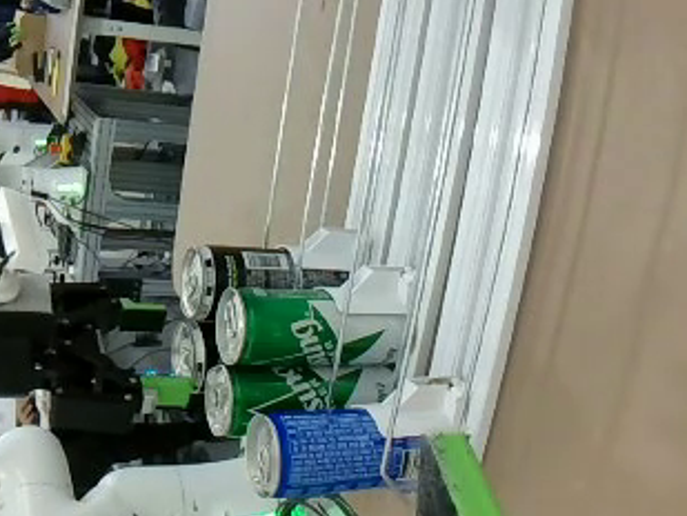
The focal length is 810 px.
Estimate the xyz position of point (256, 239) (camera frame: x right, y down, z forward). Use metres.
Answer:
(-0.093, -0.020, 0.869)

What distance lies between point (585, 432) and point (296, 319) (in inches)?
7.93

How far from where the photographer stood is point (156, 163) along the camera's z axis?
2914 millimetres

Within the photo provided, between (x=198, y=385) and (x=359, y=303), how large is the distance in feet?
0.45

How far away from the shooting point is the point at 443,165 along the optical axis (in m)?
0.56

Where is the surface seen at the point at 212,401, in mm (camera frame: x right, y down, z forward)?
(-91, 101, 557)

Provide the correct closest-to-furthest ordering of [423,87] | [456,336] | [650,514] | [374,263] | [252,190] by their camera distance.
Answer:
[650,514] → [456,336] → [423,87] → [374,263] → [252,190]

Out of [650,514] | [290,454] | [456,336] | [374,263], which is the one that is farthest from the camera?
[374,263]

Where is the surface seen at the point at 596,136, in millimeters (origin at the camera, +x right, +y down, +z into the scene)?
(143, -67, 438)

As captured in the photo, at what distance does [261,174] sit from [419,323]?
35.8 cm

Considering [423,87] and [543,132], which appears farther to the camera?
[423,87]

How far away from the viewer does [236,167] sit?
933 millimetres

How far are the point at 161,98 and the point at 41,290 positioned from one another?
8.061 feet

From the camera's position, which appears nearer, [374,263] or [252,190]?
[374,263]

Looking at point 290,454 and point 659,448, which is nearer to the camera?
point 659,448

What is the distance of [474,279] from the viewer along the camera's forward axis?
52.3 centimetres

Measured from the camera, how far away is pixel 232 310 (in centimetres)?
53.2

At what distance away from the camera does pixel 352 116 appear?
69.2 centimetres

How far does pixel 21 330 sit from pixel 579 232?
366 millimetres

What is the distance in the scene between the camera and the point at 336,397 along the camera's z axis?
0.56 meters

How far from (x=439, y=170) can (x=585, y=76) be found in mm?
144

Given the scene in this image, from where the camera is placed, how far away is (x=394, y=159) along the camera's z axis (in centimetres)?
61.3

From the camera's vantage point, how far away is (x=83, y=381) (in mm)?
552
